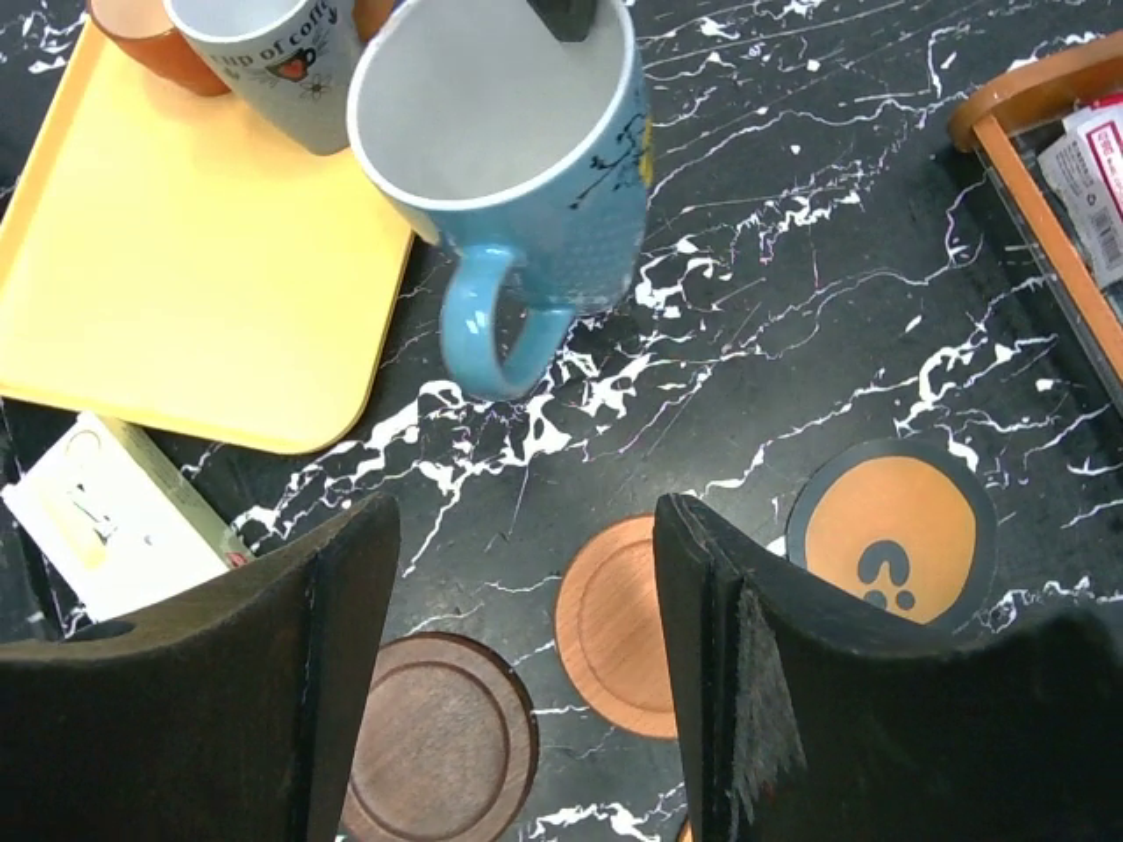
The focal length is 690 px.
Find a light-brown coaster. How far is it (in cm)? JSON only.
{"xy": [606, 618], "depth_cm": 28.7}
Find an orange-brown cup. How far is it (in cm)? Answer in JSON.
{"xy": [169, 51], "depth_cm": 32.8}
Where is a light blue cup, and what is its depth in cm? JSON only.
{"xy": [504, 135], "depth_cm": 23.3}
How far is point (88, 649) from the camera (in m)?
0.06
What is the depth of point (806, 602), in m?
0.08
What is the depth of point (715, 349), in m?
0.32
